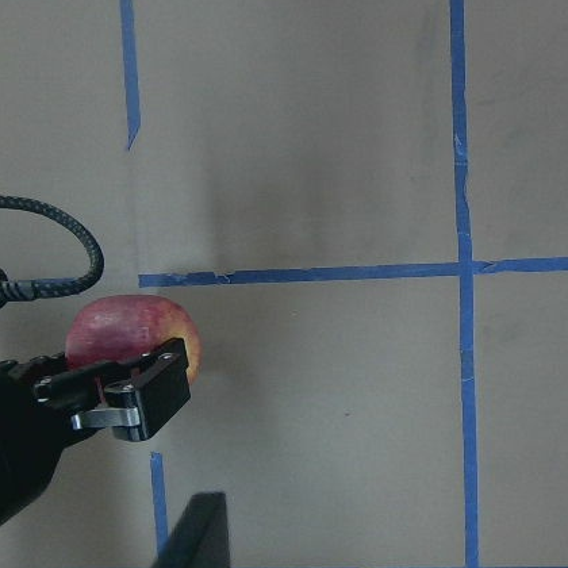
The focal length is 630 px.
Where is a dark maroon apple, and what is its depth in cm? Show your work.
Location: (116, 327)
Edge pixels: (70, 326), (199, 342)
Size in pixels = sqrt((199 - 70)^2 + (342 - 326)^2) = 130 px
Actual size ≈ 8.0 cm
Depth = focal length * actual size / size in pixels = 630 * 8.0 / 130 = 38.8 cm
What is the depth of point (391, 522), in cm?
49.0
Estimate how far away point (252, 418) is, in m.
0.488
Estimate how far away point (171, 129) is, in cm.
46.9
